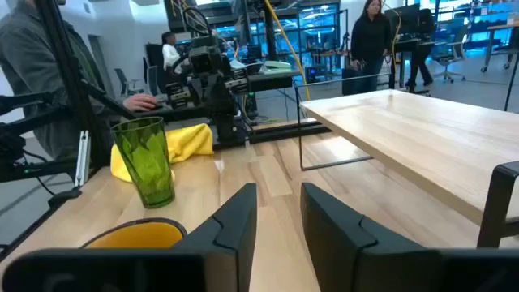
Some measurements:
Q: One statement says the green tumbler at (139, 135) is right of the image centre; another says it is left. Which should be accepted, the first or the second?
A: The second
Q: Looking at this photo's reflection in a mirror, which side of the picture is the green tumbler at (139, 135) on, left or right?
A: Right
